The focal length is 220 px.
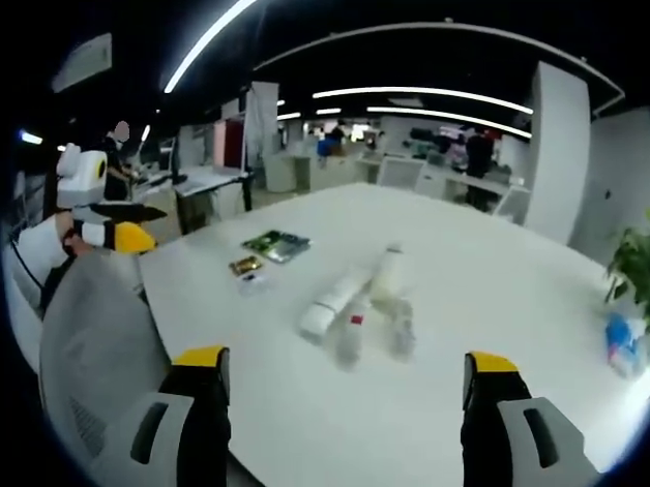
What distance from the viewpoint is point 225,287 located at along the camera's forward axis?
15.10 inches

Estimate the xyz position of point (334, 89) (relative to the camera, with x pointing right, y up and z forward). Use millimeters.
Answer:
(158, 3516, 4086)

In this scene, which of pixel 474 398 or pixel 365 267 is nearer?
pixel 474 398

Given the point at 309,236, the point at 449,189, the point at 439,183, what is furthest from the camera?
the point at 449,189

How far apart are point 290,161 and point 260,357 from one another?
3.755 m

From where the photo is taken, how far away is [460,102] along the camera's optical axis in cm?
338.1

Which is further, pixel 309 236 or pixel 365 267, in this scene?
pixel 309 236

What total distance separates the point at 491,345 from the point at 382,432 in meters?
0.218

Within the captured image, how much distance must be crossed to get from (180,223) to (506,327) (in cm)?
206.0

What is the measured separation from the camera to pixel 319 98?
4.394 meters

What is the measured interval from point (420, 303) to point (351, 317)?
143 mm

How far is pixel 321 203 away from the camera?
0.867 m

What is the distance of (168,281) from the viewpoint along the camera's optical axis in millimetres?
391

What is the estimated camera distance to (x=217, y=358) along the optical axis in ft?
0.279

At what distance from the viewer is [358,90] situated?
13.054ft

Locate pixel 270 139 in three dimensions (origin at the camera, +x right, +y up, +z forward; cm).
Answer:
(-113.2, 213.4, 402.3)

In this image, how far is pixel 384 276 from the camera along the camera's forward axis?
0.360 meters

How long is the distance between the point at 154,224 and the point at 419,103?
5135 mm

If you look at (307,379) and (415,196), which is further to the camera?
(415,196)

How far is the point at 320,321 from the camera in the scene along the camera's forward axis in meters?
0.282

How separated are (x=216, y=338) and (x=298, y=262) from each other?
0.241 metres

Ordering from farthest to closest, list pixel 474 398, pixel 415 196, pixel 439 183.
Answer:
pixel 439 183
pixel 415 196
pixel 474 398

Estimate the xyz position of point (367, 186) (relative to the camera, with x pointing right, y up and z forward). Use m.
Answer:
(0.235, 0.318, 1.172)
